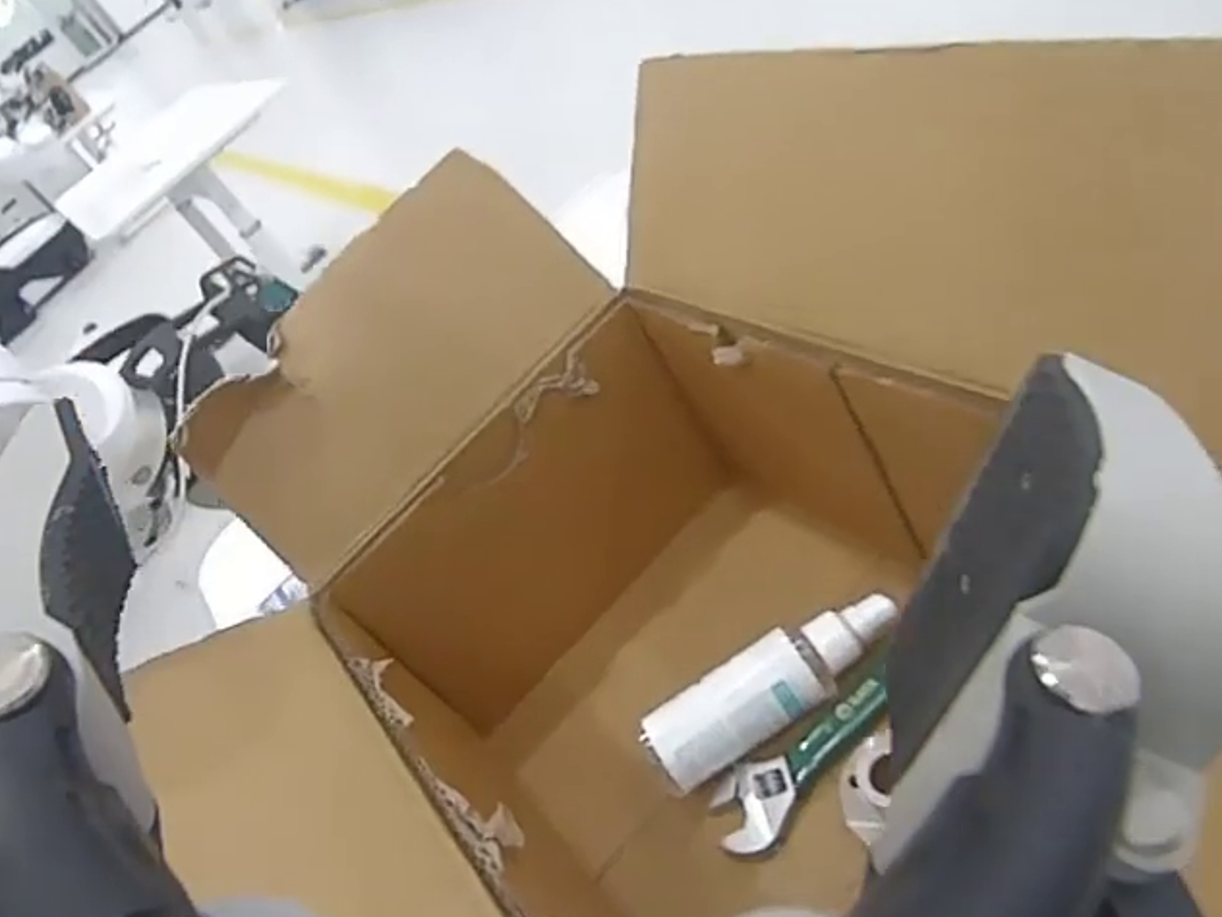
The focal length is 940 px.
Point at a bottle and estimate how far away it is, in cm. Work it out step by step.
Location: (758, 685)
Edge pixels: (657, 761), (893, 604)
Apparent size = √((893 - 657)² + (761 - 604)²) = 283 px
Real size ≈ 13.7 cm
Distance from the camera = focal length · real size / apparent size = 940 · 13.7 / 283 = 45.5 cm
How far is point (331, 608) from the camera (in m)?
0.490
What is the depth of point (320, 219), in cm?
337.0
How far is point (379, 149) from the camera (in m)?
3.575
